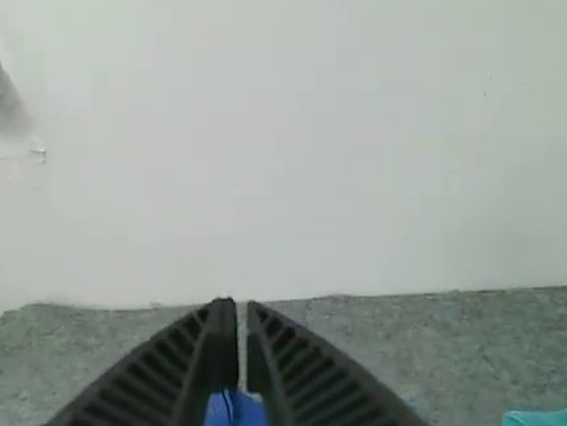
Q: What's the camera's distance to the point at (205, 378) (m)? No need to be exact.
A: 0.11
Q: What's the camera's distance to the point at (78, 99) (m)? No need to be exact.
A: 0.50
Q: What's the camera's distance to the point at (224, 172) (m)? No need to be exact.
A: 0.52
Q: What's the camera's distance to the point at (395, 231) (m)? No need to be exact.
A: 0.53
